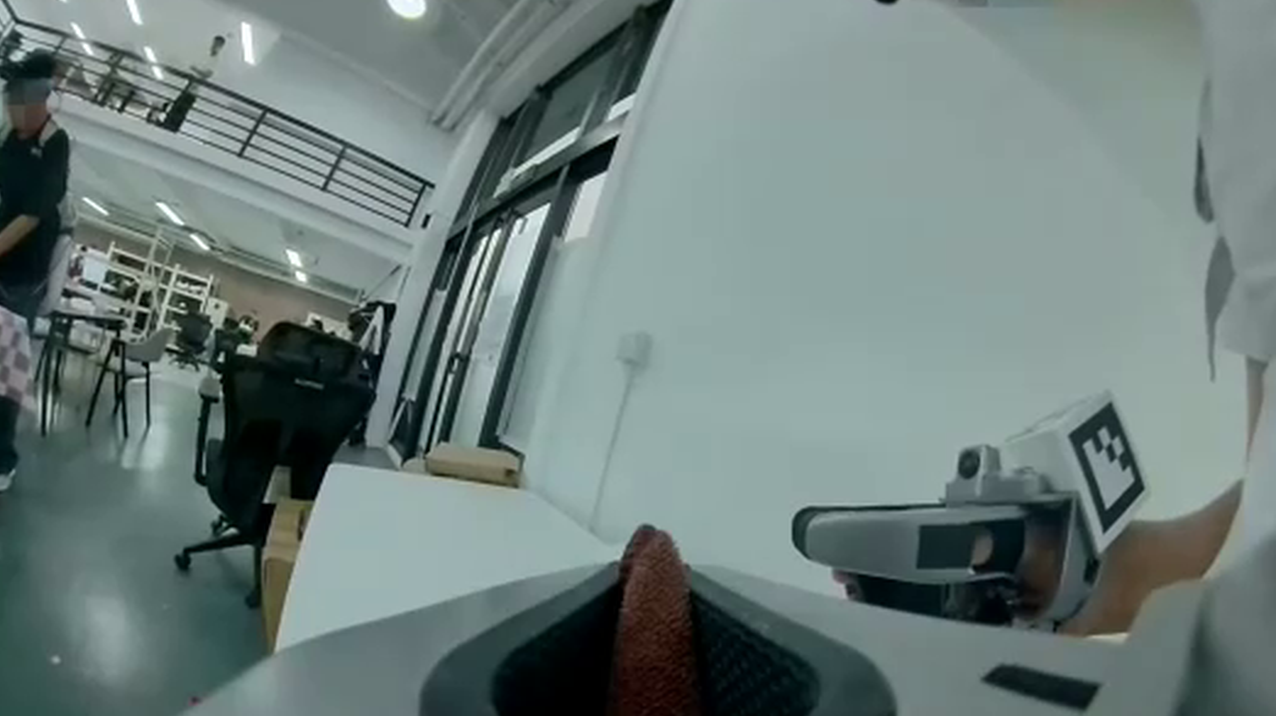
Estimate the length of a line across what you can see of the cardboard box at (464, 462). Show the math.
Actual span: about 29.4 cm
Edges: (426, 457), (518, 470)
Apparent span = sqrt((518 - 426)^2 + (470 - 457)^2) = 93 px
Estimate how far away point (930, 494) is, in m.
0.471
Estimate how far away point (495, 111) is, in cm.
376.8
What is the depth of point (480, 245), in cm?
310.6
